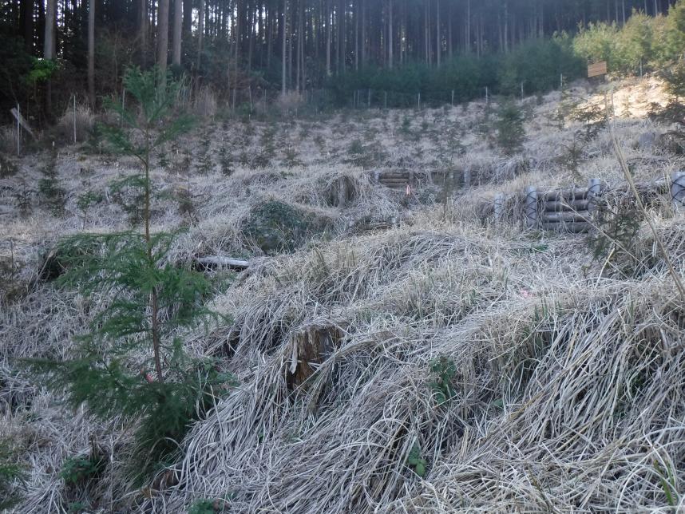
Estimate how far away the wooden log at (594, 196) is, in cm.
603.3
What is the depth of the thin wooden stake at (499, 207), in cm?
717.6
